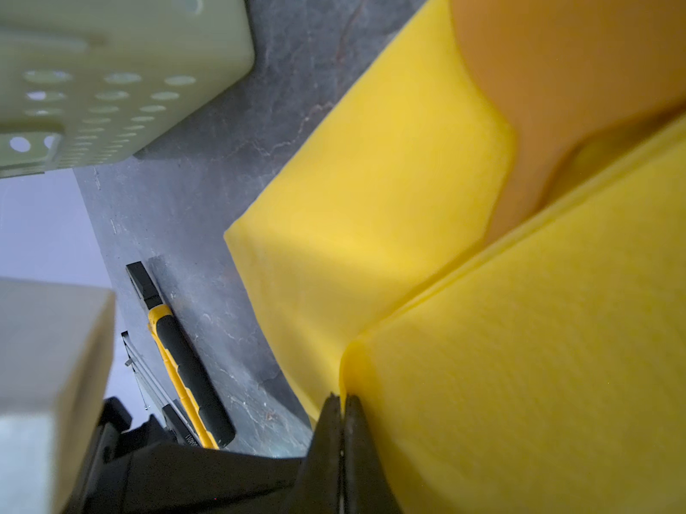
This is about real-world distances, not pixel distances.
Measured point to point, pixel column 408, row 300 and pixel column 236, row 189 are 3.5 in apart.
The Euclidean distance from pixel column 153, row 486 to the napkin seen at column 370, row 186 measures 4.6 in.
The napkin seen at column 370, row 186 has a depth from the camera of 3.1 in.
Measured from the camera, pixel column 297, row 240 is 4.2 in away.
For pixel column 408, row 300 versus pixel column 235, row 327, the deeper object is pixel column 235, row 327.
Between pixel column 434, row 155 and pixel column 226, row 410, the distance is 9.7 in.
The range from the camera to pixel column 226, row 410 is 9.3 in.
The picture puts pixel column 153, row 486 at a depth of 3.9 in.
